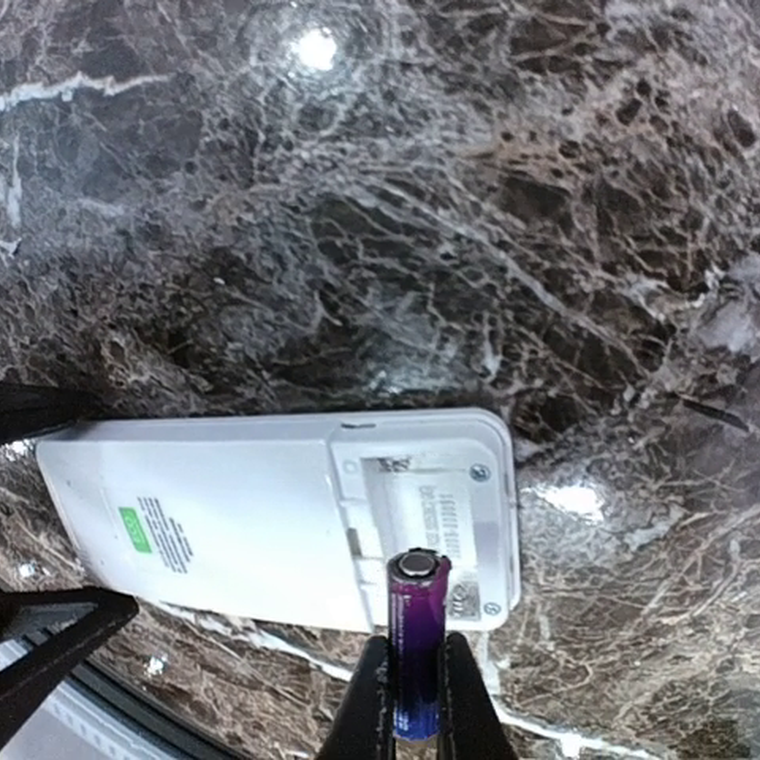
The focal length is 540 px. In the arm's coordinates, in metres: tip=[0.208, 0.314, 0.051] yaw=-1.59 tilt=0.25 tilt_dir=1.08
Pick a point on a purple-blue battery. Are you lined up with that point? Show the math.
Purple-blue battery: pixel (418, 570)
Spot straight below the gripper: (414, 656)
Error right in the image ≈ 0.002 m
Error up in the image ≈ 0.024 m
Image right, in the arm's axes = (cos(yaw), sin(yaw)) = (cos(-1.59), sin(-1.59)) = (-0.019, -1.000)
Image up, in the arm's axes = (-sin(yaw), cos(yaw)) = (1.000, -0.019)
Move = error right × image right + error up × image up = 0.002 × (-0.019, -1.000) + 0.024 × (1.000, -0.019) = (0.024, -0.002) m
Target = tip + move = (0.208, 0.314) + (0.024, -0.002) = (0.232, 0.312) m
Distance to move = √(0.024² + (-0.002)²) = 0.024 m
Lined up (within 0.02 m)? 0.024 ≥ 0.02, so no
